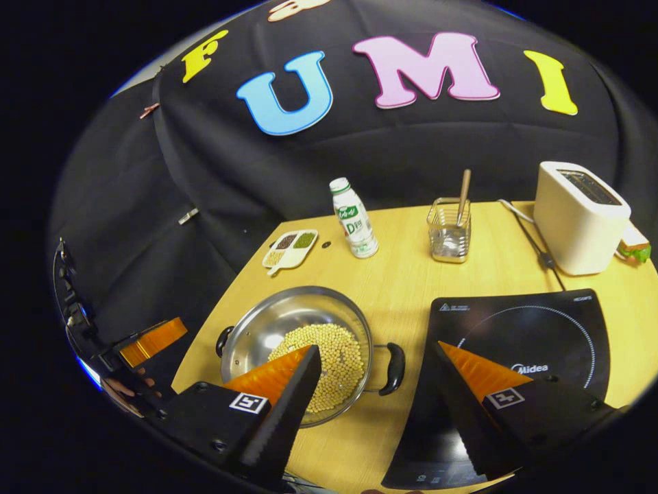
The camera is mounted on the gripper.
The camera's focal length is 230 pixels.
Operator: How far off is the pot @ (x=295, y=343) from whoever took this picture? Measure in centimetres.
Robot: 36
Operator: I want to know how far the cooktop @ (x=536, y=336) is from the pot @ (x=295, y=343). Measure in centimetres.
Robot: 39
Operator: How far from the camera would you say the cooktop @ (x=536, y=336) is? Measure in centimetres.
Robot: 16
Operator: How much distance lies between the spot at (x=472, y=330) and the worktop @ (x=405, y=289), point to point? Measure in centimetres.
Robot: 18
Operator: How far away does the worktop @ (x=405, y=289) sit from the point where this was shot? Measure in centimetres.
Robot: 39
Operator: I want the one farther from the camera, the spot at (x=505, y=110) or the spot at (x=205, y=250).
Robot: spot at (x=205, y=250)
